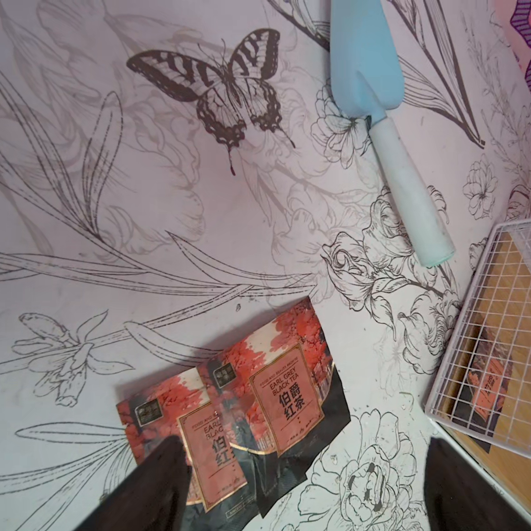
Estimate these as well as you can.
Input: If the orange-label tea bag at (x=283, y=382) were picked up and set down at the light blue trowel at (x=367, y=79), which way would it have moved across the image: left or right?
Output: Right.
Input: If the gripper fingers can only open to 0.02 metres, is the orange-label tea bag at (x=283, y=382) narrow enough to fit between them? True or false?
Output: False.
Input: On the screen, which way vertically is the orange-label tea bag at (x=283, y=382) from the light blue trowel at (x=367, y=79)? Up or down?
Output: Down.
